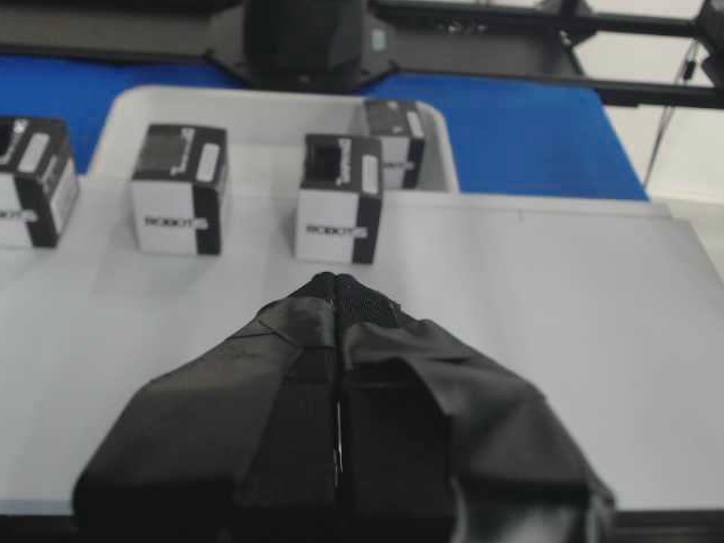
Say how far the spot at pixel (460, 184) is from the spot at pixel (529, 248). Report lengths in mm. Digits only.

163

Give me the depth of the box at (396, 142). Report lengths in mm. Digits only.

599

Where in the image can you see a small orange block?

not in this picture

